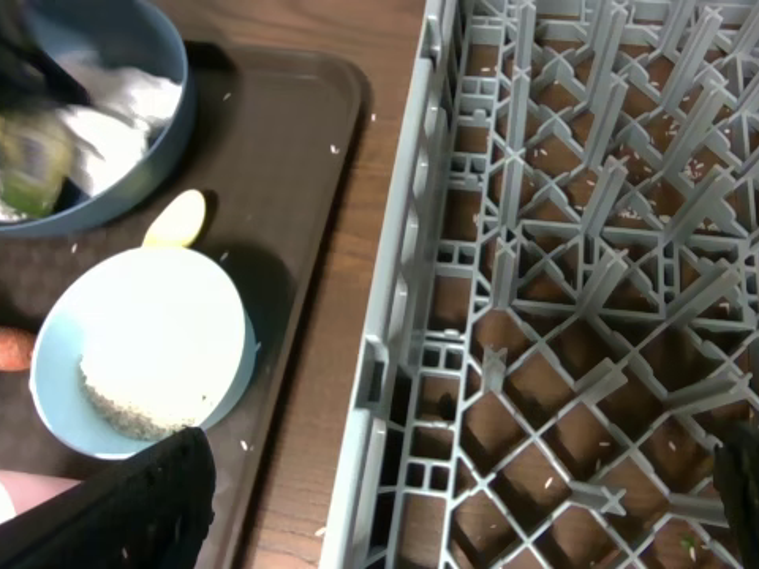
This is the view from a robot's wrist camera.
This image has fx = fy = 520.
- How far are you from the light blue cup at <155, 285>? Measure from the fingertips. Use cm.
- approx. 28.5 cm
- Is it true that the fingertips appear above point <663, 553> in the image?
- yes
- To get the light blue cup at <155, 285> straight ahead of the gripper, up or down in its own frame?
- down
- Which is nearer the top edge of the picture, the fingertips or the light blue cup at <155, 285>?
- the light blue cup at <155, 285>
